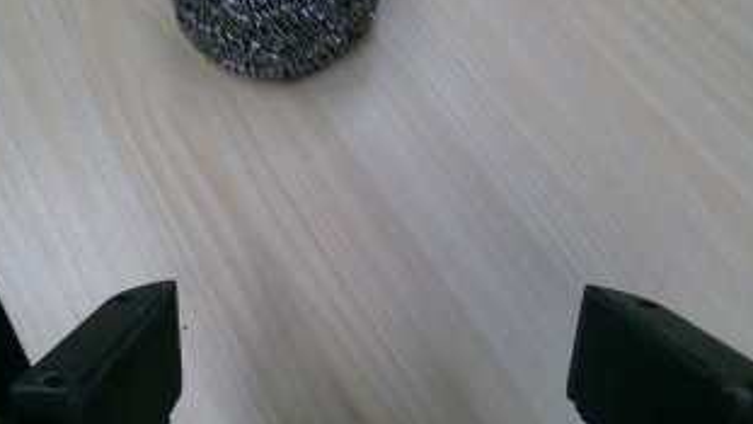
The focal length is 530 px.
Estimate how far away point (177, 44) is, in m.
0.16
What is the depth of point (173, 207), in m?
0.15
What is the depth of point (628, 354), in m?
0.08
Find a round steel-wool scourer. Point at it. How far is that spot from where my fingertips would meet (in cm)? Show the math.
Where the fingertips would meet: pixel (364, 311), depth ≈ 11.2 cm
Round steel-wool scourer: pixel (272, 27), depth ≈ 14.1 cm
Ahead = object depth - fingertip depth = 14.1 - 11.2 = 2.9 cm
Right of the fingertips ≈ -2.2 cm
Down from the fingertips ≈ -7.4 cm
Distance = sqrt(ahead^2 + right^2 + down^2) = sqrt(2.9^2 + (-2.2)^2 + (-7.4)^2) = 8.2 cm
